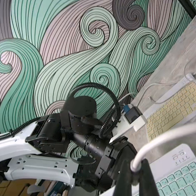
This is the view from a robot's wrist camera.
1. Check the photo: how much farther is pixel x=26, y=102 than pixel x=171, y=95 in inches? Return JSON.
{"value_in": 11.7}
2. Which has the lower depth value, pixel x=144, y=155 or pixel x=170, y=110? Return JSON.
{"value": "pixel x=144, y=155"}
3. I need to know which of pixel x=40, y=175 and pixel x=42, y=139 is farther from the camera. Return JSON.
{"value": "pixel x=40, y=175"}
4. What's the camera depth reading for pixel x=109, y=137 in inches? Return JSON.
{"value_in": 13.6}
